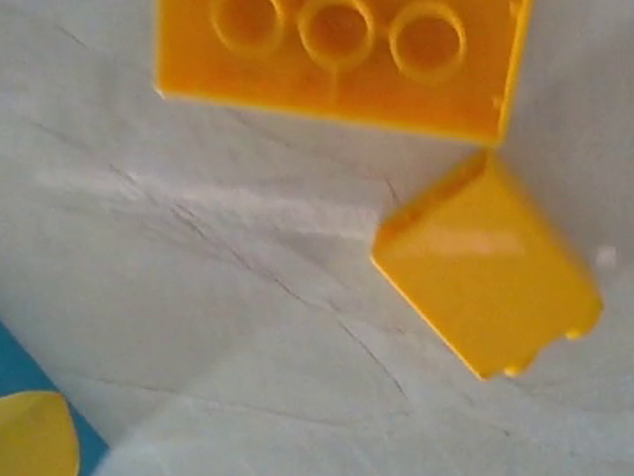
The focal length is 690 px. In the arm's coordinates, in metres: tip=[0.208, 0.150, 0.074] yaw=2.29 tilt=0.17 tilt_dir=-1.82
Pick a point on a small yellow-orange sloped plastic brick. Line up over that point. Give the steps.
Small yellow-orange sloped plastic brick: at (486, 263)
Spot straight below the gripper: (406, 260)
Offset right in the image ~ 0.016 m
Offset up in the image ~ 0.000 m
Image right, in the arm's axes = (cos(yaw), sin(yaw)) = (cos(2.29), sin(2.29)) = (-0.659, 0.752)
Image up, in the arm's axes = (-sin(yaw), cos(yaw)) = (-0.752, -0.659)
Move = offset right * image right + offset up * image up = 0.016 * (-0.659, 0.752) + 0.000 * (-0.752, -0.659) = (-0.011, 0.012) m
New position = tip + move = (0.208, 0.150) + (-0.011, 0.012) = (0.197, 0.162) m
Length of the move = sqrt((-0.011)**2 + 0.012**2) = 0.016 m
Lined up to begin with (within 0.02 m)? 0.016 < 0.02, so yes
